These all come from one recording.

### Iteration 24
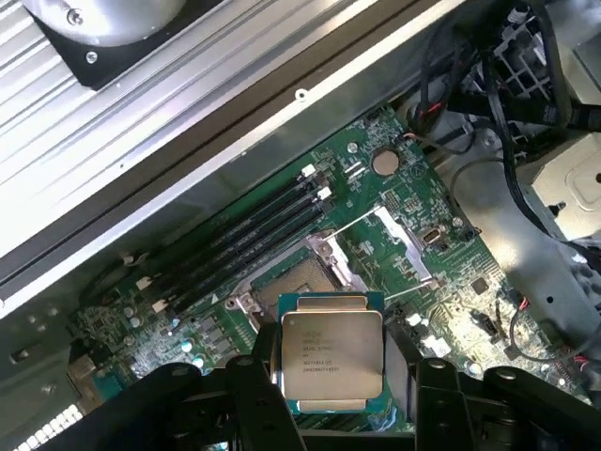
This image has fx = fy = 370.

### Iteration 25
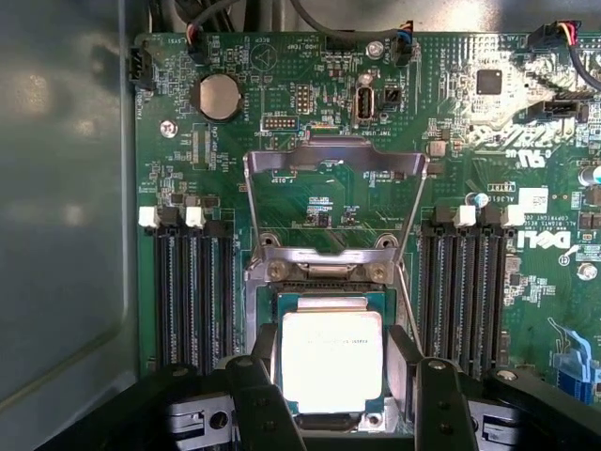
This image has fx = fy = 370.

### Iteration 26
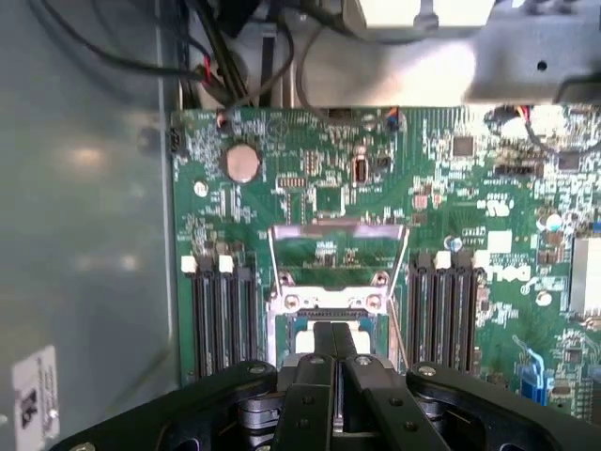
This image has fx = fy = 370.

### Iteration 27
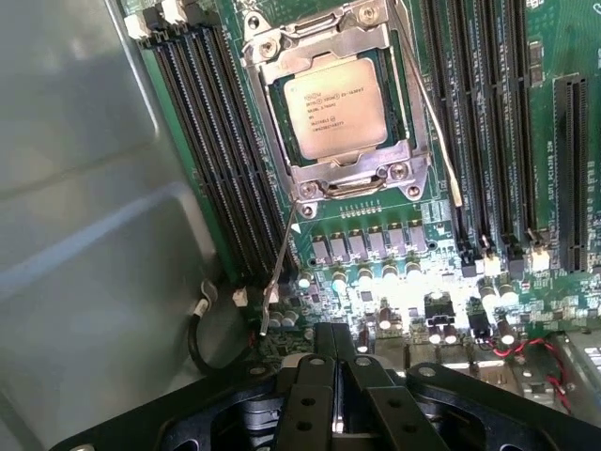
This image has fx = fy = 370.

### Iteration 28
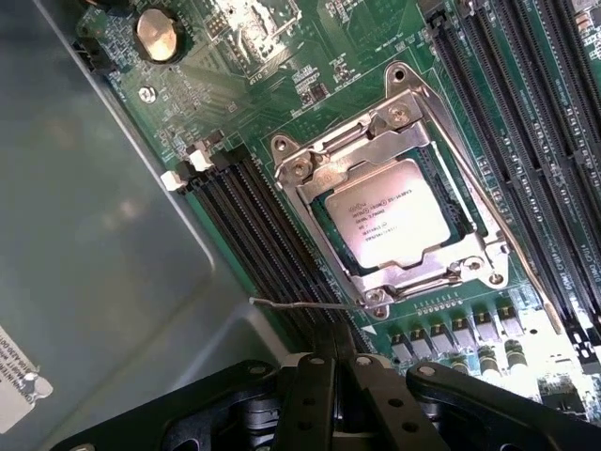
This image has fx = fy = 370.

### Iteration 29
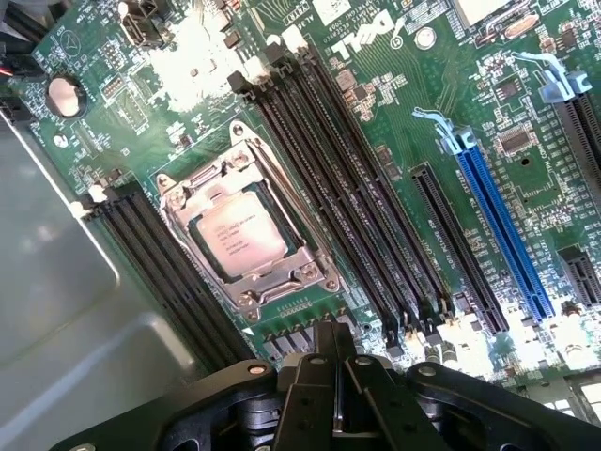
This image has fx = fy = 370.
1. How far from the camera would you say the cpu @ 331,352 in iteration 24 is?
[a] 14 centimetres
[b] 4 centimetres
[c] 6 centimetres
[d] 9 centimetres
a
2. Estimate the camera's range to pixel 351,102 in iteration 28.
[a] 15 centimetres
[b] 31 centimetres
a
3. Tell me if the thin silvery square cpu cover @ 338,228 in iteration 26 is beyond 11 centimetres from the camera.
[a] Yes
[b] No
a
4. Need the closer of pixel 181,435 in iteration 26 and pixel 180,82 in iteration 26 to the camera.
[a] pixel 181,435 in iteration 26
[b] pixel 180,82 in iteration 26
a
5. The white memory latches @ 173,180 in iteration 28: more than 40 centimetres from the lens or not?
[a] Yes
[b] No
b
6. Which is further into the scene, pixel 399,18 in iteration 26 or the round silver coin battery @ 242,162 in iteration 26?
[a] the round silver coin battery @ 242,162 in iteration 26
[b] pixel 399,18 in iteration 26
a
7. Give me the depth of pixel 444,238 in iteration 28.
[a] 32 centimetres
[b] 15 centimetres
b
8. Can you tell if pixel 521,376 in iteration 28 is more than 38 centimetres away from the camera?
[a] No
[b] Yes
a
